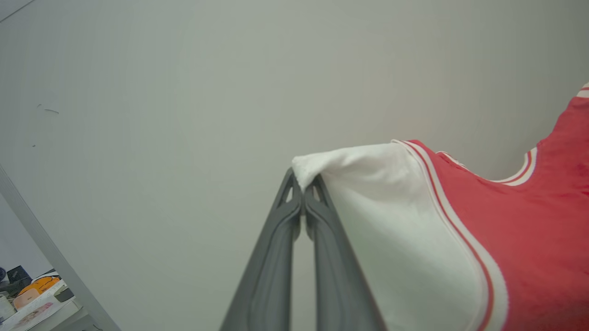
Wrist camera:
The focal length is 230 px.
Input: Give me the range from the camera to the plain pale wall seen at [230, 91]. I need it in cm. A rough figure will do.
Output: approx. 30 cm
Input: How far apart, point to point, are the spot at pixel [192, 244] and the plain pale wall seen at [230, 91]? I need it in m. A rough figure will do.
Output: approx. 0.22 m
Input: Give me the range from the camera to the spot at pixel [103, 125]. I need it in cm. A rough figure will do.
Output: approx. 28 cm
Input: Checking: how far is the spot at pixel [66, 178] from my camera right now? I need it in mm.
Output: approx. 284 mm
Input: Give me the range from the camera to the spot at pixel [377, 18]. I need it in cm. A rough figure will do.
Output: approx. 30 cm
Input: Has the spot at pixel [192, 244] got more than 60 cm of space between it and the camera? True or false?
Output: false
